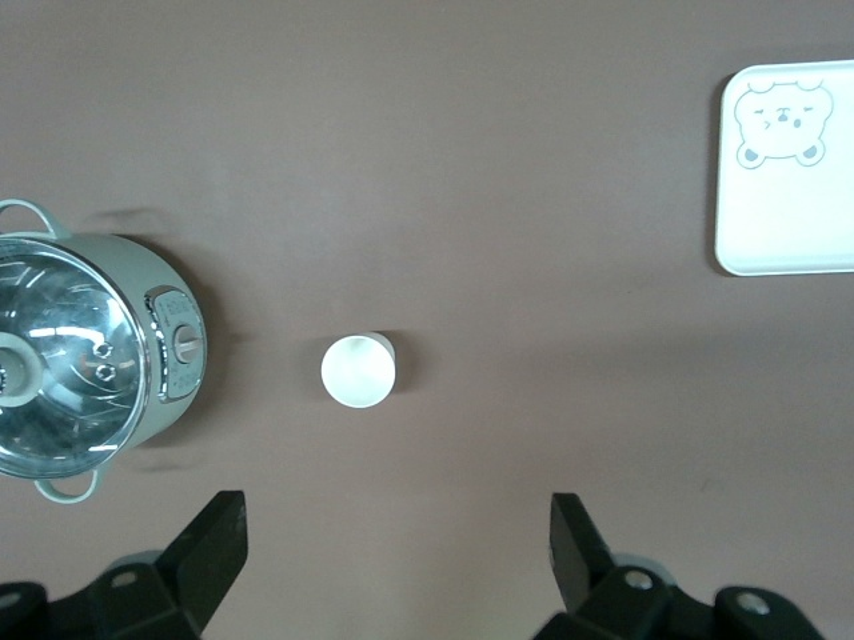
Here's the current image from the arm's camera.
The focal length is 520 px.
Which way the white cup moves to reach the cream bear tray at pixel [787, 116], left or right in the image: right.
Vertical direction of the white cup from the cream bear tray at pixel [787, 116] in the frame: down
